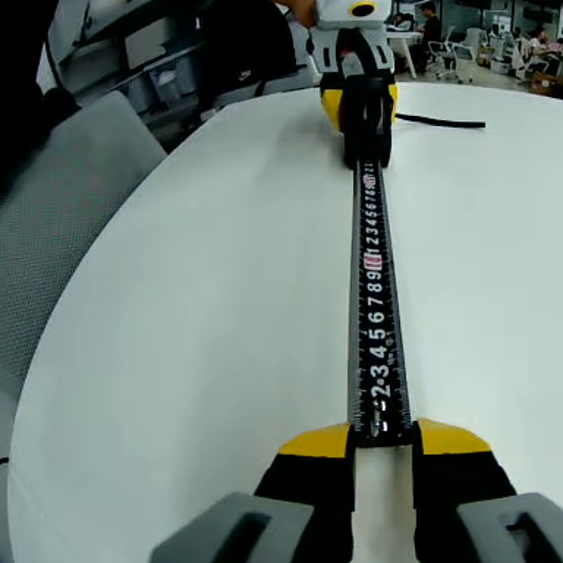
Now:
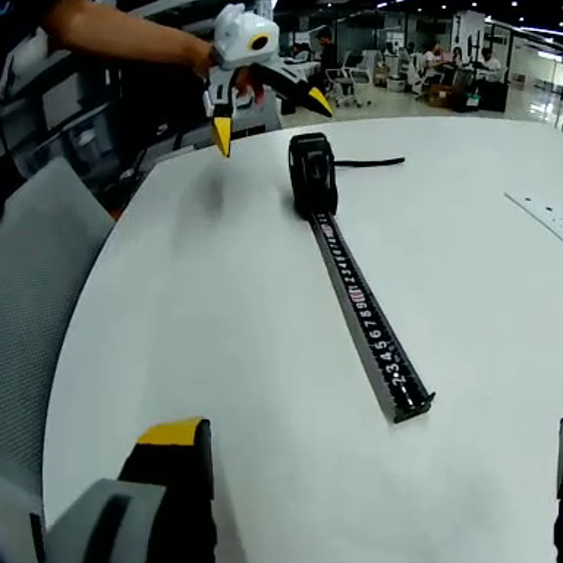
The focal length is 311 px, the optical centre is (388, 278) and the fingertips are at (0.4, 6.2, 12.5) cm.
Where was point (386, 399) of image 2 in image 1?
[353, 412]
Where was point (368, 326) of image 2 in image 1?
[371, 304]
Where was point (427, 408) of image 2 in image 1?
[406, 440]
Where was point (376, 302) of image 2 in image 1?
[393, 275]
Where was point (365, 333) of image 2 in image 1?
[362, 314]
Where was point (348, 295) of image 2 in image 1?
[360, 259]
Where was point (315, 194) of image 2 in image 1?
[363, 138]
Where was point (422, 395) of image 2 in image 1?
[402, 421]
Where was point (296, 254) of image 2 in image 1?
[333, 207]
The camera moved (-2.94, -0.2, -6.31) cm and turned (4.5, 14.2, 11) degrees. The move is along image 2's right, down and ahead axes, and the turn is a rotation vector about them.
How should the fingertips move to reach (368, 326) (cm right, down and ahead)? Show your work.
Match in image 1: (371, 304)
Lens distortion: small
With the camera's turn undone = (371, 304) rotated by (-4.5, -14.2, -11) degrees = (299, 341)
Disparity in x = 299 - 368 = -69 px
Pixels from centre = 299 - 388 = -89 px
Depth = (focal length * move right - pixels from centre * move ahead) / disparity = (311 * (-2.94) - (-89) * (-6.31)) / (-69) = (-914.34 - 561.59) / (-69) = -1475.93 / (-69) = 21.4 cm
Right of the camera = (x - centre x) * depth / focal length = (368 - 388) * 21.4 / 311 = -1.4 cm
Down from the camera = (y - centre y) * depth / focal length = (326 - 278) * 21.4 / 311 = 3.3 cm
Offset = (right, down, depth) - fingertips = (-1.4, 3.3, 21.4) - (0.4, 6.2, 12.5) = (-1.8, -2.9, 8.9) cm
Between the fingers? no
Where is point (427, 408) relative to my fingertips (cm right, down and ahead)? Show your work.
Match in image 1: (406, 440)
Lens distortion: large, but it mostly cancels out here
With the camera's turn undone = (406, 440) rotated by (-4.5, -14.2, -11) degrees = (363, 474)
Disparity in y = 474 - 408 = 66 px
Pixels from centre = 474 - 278 = 196 px
Depth = (focal length * move down - pixels from centre * move ahead) / disparity = (311 * (-0.2) - 196 * (-6.31)) / 66 = (-62.2 - (-1236.76)) / 66 = 1174.56 / 66 = 17.8 cm
Right of the camera: about 2.4 cm
Down from the camera: about 8.0 cm
Offset = (right, down, depth) - fingertips = (2.4, 8.0, 17.8) - (0.4, 6.2, 12.5) = (2.0, 1.8, 5.3) cm
Between the fingers? no
